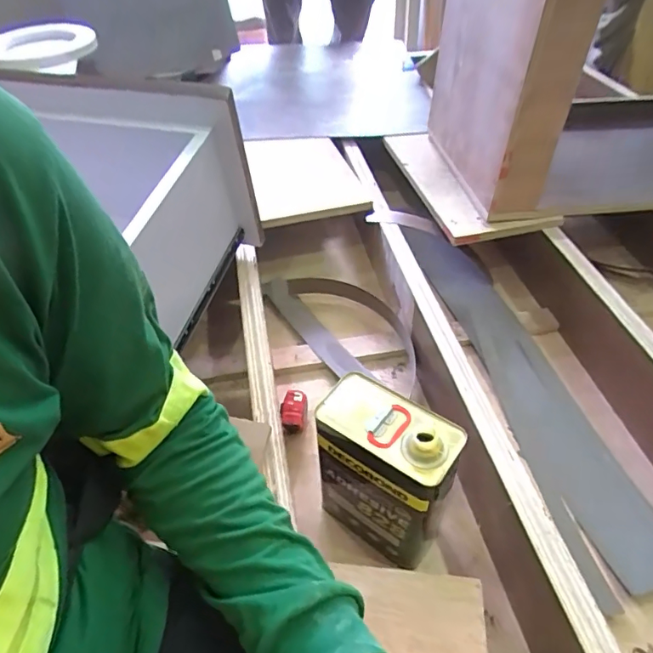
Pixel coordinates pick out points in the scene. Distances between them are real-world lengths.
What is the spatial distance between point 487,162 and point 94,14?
1326 mm

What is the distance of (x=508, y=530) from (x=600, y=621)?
0.465ft

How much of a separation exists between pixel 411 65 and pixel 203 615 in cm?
165.1

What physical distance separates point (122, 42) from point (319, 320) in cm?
119.7

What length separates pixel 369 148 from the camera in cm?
129.0

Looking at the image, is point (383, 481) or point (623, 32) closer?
point (383, 481)

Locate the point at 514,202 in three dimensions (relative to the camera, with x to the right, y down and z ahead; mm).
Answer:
(358, -235, 961)

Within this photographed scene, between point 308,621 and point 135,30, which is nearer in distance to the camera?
point 308,621

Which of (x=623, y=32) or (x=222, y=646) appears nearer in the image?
(x=222, y=646)

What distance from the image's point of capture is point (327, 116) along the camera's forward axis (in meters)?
1.289

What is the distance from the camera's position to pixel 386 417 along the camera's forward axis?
595 millimetres

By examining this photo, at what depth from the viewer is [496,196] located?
911 mm

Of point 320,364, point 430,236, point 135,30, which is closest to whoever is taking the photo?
point 320,364

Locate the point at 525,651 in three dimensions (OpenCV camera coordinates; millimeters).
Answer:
(249, 407, 633)

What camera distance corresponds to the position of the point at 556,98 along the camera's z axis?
762 millimetres

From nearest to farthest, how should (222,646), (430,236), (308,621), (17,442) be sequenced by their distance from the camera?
1. (17,442)
2. (308,621)
3. (222,646)
4. (430,236)

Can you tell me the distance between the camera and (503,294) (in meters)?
1.102

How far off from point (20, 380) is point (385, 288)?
949 millimetres

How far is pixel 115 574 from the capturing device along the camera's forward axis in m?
0.383

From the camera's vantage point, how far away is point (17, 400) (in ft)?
0.781

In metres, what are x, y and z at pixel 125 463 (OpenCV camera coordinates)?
(-0.153, 0.105, 0.385)

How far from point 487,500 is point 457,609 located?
207 millimetres

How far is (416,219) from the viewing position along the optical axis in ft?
3.493
